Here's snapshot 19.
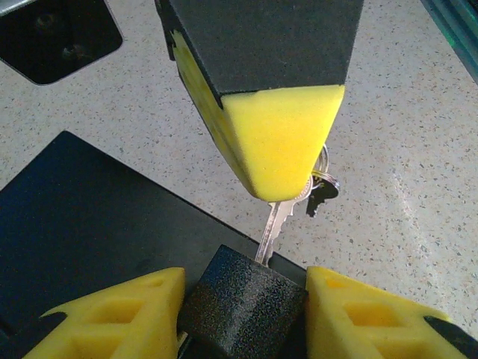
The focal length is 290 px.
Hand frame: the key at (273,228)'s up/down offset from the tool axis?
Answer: Up: 0.014 m
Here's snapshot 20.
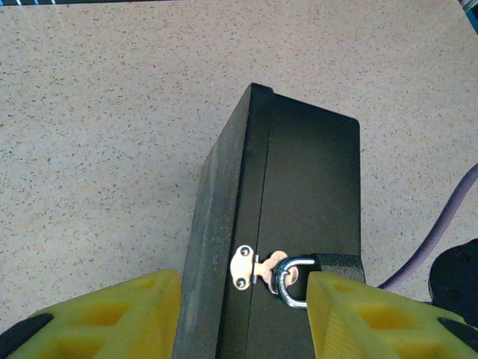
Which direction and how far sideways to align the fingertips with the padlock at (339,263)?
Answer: Right: 0.054 m
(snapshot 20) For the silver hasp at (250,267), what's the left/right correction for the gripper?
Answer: Right: 0.004 m
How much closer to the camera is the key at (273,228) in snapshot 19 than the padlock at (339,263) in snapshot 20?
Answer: 0.063 m
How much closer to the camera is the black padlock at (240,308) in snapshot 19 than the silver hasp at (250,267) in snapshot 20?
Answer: 0.075 m
